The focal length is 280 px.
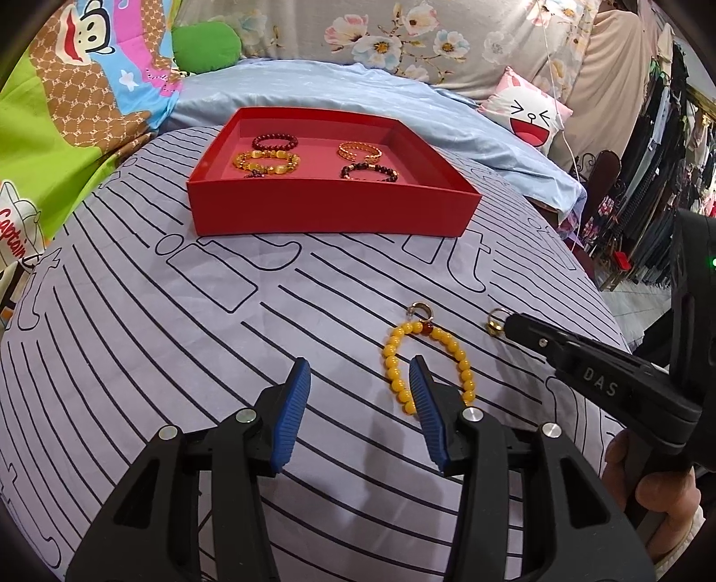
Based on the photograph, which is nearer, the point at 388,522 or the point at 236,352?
the point at 388,522

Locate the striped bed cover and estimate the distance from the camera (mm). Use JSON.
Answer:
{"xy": [179, 314], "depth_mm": 146}

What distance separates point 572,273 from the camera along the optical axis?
10.77 inches

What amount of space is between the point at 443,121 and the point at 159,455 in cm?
71.7

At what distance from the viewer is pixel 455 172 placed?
0.820 feet

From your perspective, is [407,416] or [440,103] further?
[440,103]

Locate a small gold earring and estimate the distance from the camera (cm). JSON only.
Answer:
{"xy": [495, 323], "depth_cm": 19.2}

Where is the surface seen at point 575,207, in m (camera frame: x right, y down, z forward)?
(0.767, -0.294, 0.713)

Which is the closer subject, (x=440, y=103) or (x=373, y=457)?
(x=373, y=457)

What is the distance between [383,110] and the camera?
474 millimetres

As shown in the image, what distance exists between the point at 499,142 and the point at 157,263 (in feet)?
2.431

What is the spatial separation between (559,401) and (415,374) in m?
0.147

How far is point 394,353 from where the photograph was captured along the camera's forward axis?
159 mm

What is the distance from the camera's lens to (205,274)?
170mm

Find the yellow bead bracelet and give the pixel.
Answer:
[428, 365]

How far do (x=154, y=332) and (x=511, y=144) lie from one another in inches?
35.06

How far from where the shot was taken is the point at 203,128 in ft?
1.139

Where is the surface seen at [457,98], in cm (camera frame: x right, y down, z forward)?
(46.7, -90.6, 100.1)

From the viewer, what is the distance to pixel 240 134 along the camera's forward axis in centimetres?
32.5

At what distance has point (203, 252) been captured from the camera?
0.593 feet

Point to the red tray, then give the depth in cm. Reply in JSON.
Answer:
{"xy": [331, 215], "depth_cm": 20.4}
